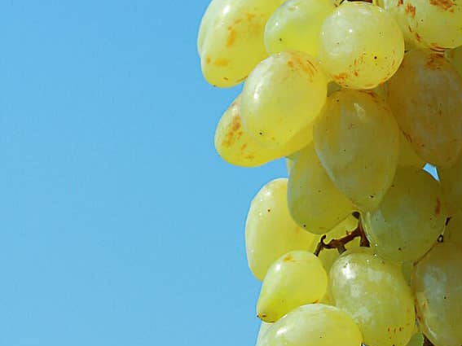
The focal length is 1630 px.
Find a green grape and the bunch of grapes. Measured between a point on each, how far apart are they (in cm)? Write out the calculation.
Green grape: pixel (358, 146), depth ≈ 42.1 cm
Bunch of grapes: pixel (385, 204), depth ≈ 43.1 cm
Gap in the image plane ≈ 1.7 cm
Depth gap = 43.1 - 42.1 = 1.0 cm
Total distance = √(gap in the image plane² + depth gap²) = √(1.7² + 1.0²) = 2.0 cm
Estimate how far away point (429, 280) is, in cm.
43.1
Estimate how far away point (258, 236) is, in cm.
46.1
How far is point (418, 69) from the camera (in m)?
0.43
